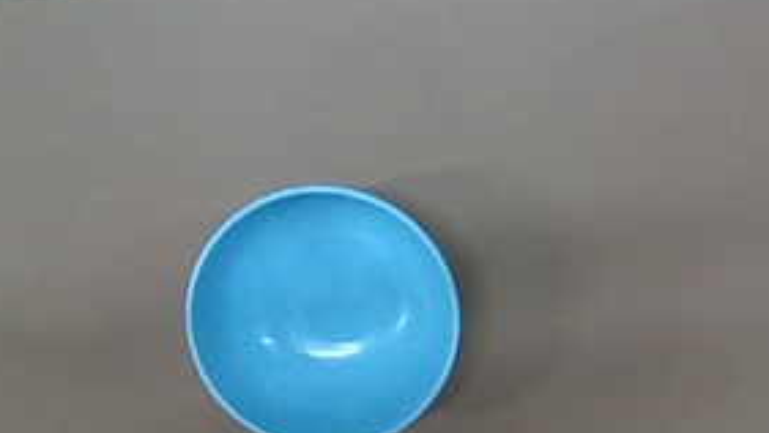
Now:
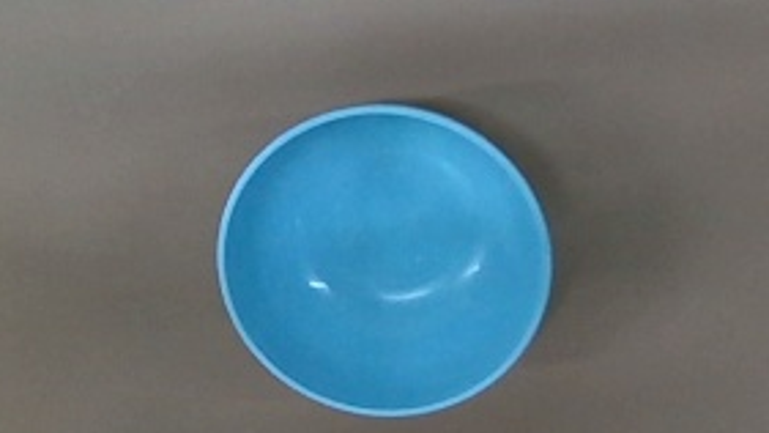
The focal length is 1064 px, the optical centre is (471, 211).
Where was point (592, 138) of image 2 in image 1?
[492, 212]
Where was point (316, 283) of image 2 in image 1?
[268, 340]
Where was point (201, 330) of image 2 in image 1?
[177, 395]
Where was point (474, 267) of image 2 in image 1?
[401, 321]
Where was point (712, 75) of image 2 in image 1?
[585, 155]
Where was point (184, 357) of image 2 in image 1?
[163, 420]
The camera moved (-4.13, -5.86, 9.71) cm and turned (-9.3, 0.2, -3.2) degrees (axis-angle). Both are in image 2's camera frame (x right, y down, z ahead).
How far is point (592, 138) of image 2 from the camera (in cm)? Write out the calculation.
In image 1: (492, 212)
Lens distortion: small
Corrected for the turn = (492, 212) rotated by (9.3, -0.2, 3.2) degrees = (493, 39)
Parallax in x = 493 - 592 = -99 px
Pixels from centre = 493 - 471 = 22 px
Depth = (focal length * move right - pixels from centre * move ahead) / parallax = (1064 * (-4.13) - 22 * 9.71) / (-99) = (-4394.32 - 213.62) / (-99) = -4607.94 / (-99) = 46.5 cm
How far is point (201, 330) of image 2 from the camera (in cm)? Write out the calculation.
In image 1: (177, 395)
Lens distortion: small
Corrected for the turn = (177, 395) rotated by (9.3, -0.2, 3.2) degrees = (172, 204)
Parallax in y = 204 - 330 = -126 px
Pixels from centre = 204 - 211 = -7 px
Depth = (focal length * move down - pixels from centre * move ahead) / parallax = (1064 * (-5.86) - (-7) * 9.71) / (-126) = (-6235.04 - (-67.97)) / (-126) = -6167.07 / (-126) = 48.9 cm
